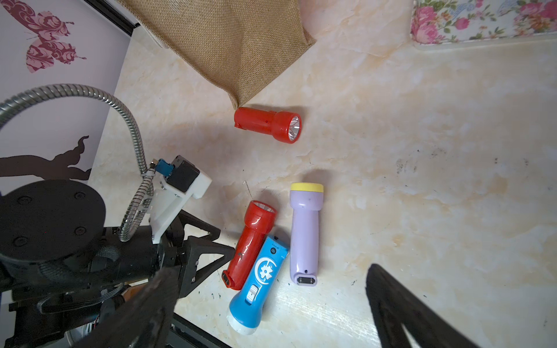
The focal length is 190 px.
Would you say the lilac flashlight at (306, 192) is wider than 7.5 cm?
nope
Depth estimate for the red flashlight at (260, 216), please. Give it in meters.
0.289 m
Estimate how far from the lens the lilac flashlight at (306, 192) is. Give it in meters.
0.259 m
